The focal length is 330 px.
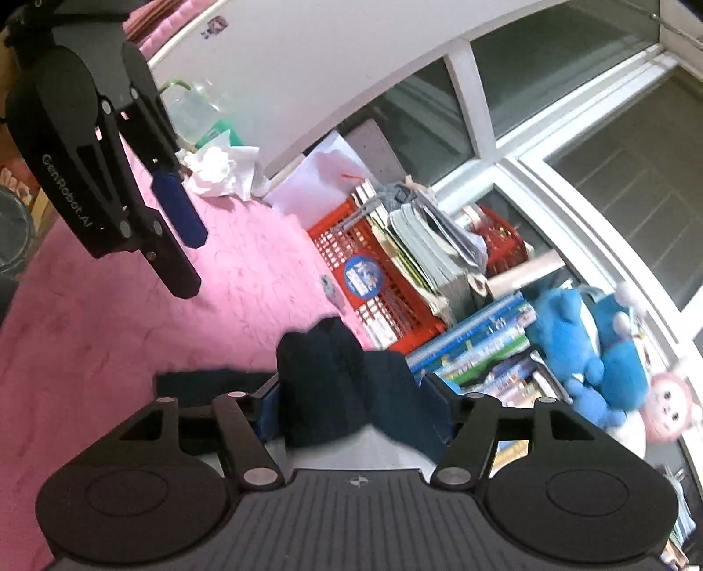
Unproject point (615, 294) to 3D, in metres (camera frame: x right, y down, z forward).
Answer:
(0.482, -0.021, 0.484)

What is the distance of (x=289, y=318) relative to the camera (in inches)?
12.43

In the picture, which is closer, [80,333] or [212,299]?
[80,333]

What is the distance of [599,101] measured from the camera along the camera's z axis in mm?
712

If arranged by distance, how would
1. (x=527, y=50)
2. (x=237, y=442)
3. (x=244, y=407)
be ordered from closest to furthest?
(x=237, y=442), (x=244, y=407), (x=527, y=50)

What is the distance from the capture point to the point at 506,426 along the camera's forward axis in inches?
3.23

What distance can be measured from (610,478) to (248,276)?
28.0 centimetres

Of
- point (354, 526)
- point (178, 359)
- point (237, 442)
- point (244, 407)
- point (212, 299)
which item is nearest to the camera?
point (354, 526)

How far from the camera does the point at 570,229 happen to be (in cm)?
70.3

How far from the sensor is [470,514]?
0.144 ft

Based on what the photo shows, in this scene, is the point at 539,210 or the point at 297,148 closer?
the point at 297,148

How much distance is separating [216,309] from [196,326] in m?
0.030

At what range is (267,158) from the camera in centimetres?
54.6

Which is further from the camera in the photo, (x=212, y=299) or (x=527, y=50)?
(x=527, y=50)

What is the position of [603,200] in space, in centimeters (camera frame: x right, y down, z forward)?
(73.8, -31.4, 75.9)

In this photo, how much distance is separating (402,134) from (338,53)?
0.964 feet

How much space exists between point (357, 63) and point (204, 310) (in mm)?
484

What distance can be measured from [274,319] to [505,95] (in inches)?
31.02

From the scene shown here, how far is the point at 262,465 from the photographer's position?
0.199 ft

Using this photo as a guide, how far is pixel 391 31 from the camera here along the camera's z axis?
0.399 metres

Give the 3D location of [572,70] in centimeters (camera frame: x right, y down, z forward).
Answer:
(61.3, -67.3, 61.7)

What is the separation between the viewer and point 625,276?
607 millimetres
